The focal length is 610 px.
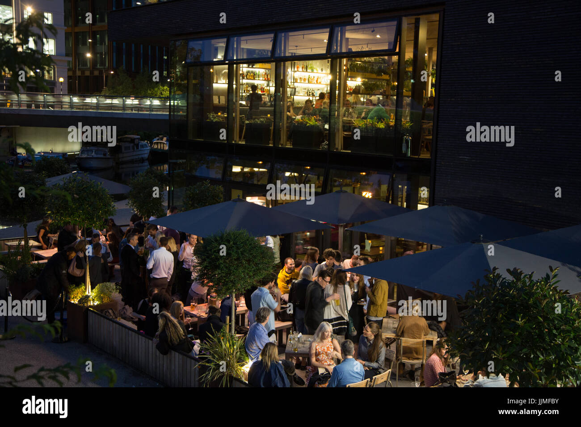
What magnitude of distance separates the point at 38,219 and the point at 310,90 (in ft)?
52.8

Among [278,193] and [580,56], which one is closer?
[580,56]

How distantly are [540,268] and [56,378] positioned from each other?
6.69 meters

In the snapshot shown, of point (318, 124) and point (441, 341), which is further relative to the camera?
point (318, 124)

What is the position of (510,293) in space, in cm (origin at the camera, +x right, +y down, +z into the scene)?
(208, 76, 577)

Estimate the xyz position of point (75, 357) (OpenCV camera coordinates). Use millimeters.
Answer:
(-3726, 2501, 10555)

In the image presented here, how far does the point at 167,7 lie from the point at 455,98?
12.8 meters

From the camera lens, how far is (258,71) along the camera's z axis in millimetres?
19672

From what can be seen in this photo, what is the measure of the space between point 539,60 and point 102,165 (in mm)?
47389

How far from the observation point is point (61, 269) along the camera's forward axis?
38.4 feet

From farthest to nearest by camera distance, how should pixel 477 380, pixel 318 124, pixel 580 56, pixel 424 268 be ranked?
pixel 318 124 > pixel 580 56 > pixel 424 268 > pixel 477 380

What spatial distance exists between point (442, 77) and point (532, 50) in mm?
2191

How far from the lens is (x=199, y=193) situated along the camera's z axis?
16750mm

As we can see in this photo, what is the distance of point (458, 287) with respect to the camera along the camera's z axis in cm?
802

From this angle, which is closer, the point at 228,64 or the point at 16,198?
the point at 16,198

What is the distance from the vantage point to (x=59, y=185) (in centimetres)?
1374

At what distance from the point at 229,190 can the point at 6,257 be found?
8.45 meters

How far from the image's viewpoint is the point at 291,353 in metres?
9.19

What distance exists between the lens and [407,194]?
51.3 feet

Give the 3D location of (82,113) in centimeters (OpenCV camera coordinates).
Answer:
(-1480, -712, 4338)

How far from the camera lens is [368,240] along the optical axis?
53.9 ft

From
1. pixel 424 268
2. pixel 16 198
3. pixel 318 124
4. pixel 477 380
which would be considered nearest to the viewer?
pixel 477 380

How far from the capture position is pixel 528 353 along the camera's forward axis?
560cm
